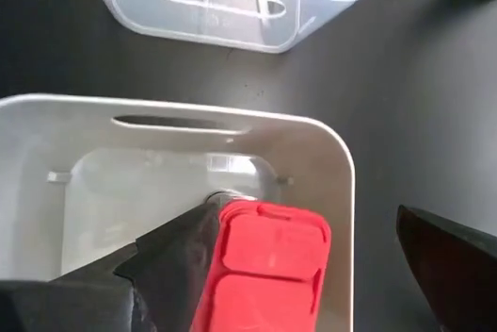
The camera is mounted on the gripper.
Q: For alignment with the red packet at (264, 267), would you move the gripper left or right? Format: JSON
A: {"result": "left"}
